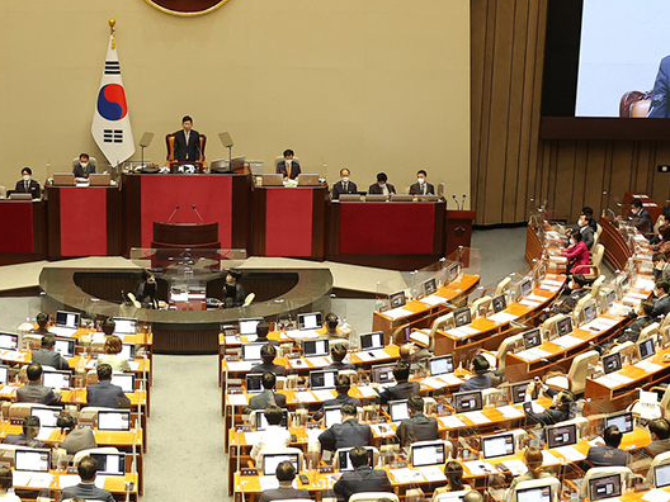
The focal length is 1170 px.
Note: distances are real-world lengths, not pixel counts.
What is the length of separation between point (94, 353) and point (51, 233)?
246 inches

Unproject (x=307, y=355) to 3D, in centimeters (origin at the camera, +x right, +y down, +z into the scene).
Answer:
(-38, 138, 1553)

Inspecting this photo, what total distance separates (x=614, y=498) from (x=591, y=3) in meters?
15.5

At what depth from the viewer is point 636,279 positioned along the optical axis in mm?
18442

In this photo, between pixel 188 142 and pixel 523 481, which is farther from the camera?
pixel 188 142

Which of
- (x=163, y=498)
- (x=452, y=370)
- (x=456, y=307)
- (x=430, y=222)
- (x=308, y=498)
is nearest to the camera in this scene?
(x=308, y=498)

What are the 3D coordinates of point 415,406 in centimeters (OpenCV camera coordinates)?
(81, 161, 1234)

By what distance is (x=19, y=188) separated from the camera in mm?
21096

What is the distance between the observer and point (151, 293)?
1805 centimetres

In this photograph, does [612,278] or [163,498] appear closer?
[163,498]

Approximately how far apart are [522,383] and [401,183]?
10628 mm

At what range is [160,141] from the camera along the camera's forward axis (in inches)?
920

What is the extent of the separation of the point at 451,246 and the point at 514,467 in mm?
11397

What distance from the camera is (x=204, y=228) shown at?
20.3 meters

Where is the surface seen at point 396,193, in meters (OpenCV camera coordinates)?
(1.13, -1.09, 22.23)

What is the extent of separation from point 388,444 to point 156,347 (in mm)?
5785

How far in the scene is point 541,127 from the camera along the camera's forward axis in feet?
81.5

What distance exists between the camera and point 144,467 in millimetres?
12720

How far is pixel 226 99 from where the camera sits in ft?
76.9

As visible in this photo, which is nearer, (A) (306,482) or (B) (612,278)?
(A) (306,482)

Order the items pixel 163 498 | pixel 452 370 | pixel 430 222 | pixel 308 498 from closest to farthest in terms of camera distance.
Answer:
1. pixel 308 498
2. pixel 163 498
3. pixel 452 370
4. pixel 430 222

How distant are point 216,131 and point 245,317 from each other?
7597 mm

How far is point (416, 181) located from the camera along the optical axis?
75.7ft
